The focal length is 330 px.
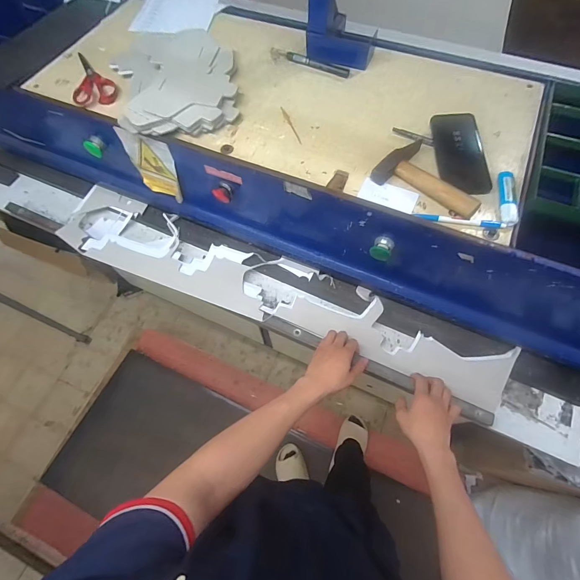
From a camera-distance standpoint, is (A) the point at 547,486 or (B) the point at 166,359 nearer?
(A) the point at 547,486

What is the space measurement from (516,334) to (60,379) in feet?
6.311

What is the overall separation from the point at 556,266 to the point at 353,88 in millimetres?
485

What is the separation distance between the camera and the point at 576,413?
62.7cm

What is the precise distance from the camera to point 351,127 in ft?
2.010

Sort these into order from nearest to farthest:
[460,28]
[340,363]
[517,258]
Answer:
[517,258]
[340,363]
[460,28]

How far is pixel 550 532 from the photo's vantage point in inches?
41.40

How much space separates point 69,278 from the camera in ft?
5.546

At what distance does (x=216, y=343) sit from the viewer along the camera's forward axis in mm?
1766

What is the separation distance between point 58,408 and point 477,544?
5.931 feet

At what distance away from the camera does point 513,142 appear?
57.9 cm

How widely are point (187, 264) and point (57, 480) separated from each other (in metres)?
1.222

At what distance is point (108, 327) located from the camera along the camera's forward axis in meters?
1.770

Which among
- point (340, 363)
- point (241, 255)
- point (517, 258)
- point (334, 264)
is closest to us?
point (517, 258)

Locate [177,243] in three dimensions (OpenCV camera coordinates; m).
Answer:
(-0.274, -0.113, 0.793)

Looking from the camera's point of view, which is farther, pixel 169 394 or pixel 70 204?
pixel 169 394

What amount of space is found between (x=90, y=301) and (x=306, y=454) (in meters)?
1.374

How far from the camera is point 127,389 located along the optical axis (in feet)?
4.895

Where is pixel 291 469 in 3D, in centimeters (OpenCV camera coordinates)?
(0.7, 69.8, 127.0)

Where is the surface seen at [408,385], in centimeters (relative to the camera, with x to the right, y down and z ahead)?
(22.5, 18.1, 62.2)

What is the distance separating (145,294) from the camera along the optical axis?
182.5 cm

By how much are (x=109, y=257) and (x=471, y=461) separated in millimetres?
1634

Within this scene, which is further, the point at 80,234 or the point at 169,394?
the point at 169,394
